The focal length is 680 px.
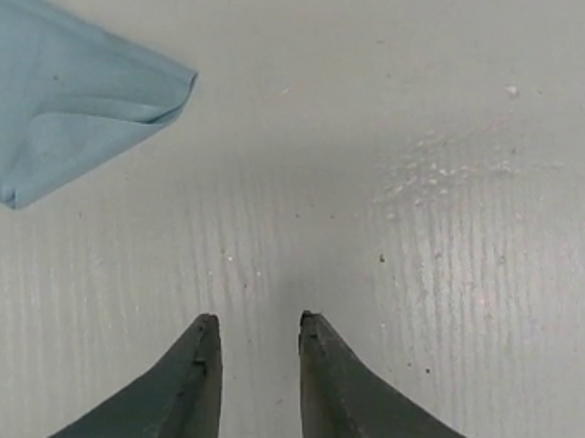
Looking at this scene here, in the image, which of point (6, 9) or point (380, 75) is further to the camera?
point (6, 9)

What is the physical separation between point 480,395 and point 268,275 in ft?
0.254

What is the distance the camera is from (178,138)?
0.221 metres

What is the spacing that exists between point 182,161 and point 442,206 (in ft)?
0.278

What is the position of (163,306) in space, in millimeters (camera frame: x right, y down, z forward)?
(-44, 29, 226)

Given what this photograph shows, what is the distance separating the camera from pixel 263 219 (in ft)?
0.712

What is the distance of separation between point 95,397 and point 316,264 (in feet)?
0.288

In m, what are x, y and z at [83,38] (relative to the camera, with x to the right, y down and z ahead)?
(-0.072, -0.062, 0.231)

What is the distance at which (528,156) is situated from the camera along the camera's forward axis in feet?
0.692

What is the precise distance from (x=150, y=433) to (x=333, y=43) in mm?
162

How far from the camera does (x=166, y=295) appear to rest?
0.741 ft

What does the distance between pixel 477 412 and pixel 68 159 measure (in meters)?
0.160

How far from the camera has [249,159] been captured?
0.715 feet

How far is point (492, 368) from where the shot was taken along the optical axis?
21.2 centimetres

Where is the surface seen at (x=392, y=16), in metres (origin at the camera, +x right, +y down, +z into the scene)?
(0.031, -0.064, 0.216)

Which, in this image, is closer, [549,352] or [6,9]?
[549,352]

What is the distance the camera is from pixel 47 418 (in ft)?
0.735

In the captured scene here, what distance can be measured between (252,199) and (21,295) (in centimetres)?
8.8

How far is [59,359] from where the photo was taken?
0.226 meters

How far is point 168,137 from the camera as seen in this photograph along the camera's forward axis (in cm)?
22.2
